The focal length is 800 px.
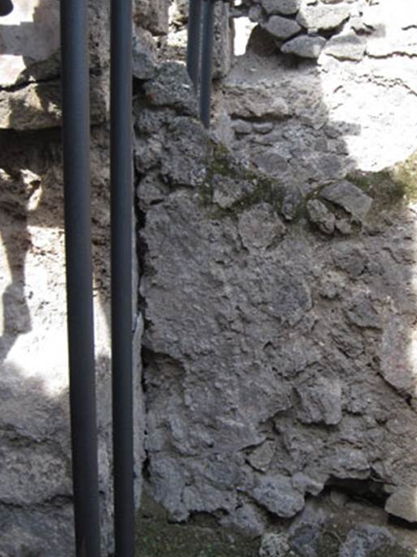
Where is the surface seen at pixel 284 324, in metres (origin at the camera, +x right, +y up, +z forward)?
(0.24, -0.15, 2.52)

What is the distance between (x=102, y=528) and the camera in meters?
2.44

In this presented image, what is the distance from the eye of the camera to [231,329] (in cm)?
253

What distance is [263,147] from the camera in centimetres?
436

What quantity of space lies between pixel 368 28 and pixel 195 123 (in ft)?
6.82

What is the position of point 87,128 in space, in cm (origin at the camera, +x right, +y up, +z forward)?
(-25, 31, 165)

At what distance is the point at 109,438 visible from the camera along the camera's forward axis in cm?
244

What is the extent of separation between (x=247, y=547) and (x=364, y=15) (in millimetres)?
2832

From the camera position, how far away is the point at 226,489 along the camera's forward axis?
8.65 feet

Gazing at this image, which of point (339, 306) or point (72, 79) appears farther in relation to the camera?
point (339, 306)

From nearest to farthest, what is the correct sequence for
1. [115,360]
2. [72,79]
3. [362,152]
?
1. [72,79]
2. [115,360]
3. [362,152]

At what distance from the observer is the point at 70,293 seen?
1.69 metres

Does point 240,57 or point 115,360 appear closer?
point 115,360

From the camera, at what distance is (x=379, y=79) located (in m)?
4.13

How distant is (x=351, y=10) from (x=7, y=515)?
10.1ft

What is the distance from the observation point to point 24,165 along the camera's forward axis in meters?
2.38

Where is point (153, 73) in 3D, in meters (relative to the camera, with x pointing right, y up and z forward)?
(-0.17, 0.63, 2.45)

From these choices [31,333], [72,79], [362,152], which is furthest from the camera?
[362,152]

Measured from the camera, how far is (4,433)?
243 centimetres

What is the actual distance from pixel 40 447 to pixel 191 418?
49cm

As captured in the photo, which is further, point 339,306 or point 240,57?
point 240,57

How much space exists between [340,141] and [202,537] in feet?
7.65

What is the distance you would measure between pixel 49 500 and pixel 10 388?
0.35 metres
